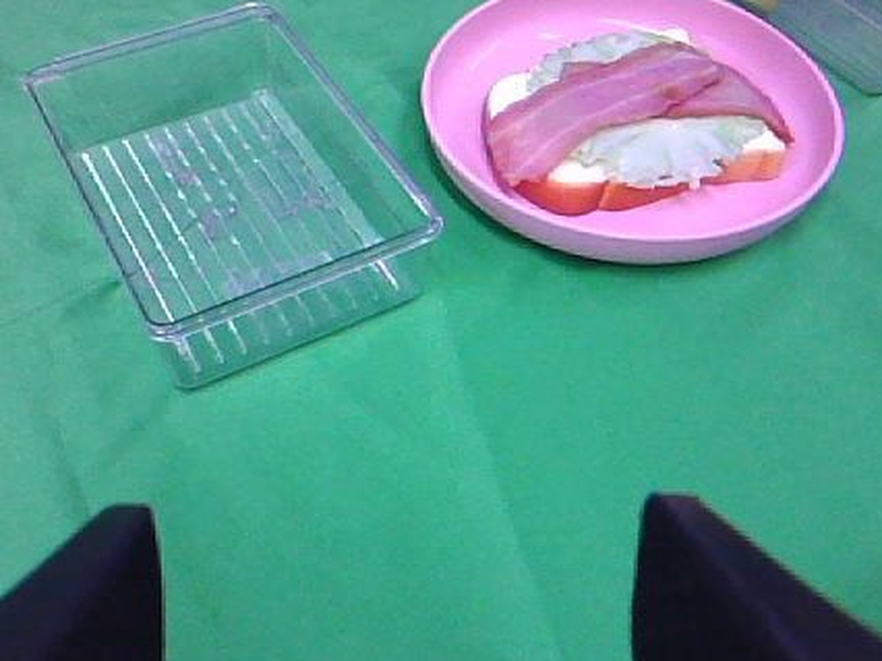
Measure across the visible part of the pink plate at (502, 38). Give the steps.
Actual size ≈ 20.7 cm
Opposite edges: (427, 120), (841, 120)
Apparent size = 841 - 427 = 414 px
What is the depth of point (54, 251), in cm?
49.1
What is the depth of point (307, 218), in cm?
50.5
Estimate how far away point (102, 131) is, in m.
0.540
